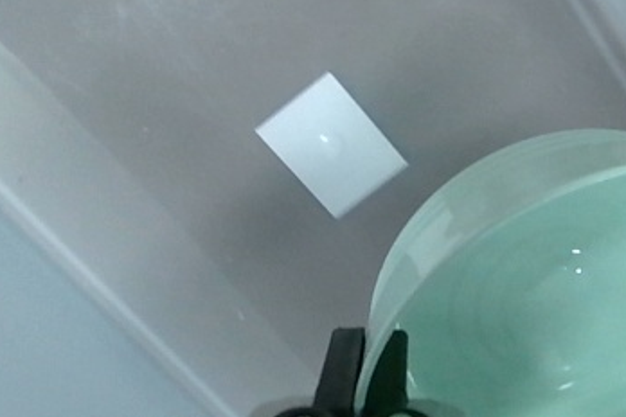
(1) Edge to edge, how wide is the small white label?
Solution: Roughly 4.7 centimeters
